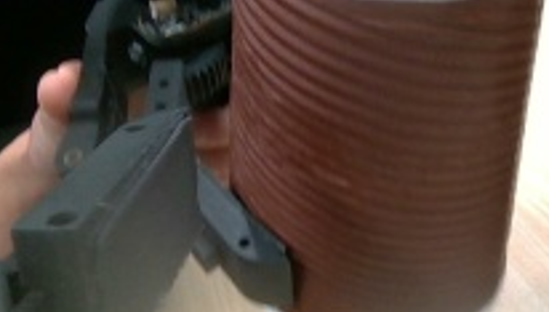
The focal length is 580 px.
By what amount is the spot at (86, 140) deeper than the spot at (443, 9)? Reply in plain English. Close to 2.8 inches.
i need the depth for the spot at (443, 268)
Reply in plain English. 5.2 inches, roughly.
I want the depth gap: how far behind the spot at (422, 94) is the spot at (225, 70)? Reply in plain English. That's about 3.7 inches.
Of the spot at (510, 25) and the spot at (113, 78), which is a longer way from the camera? Reply in plain English. The more distant is the spot at (113, 78).
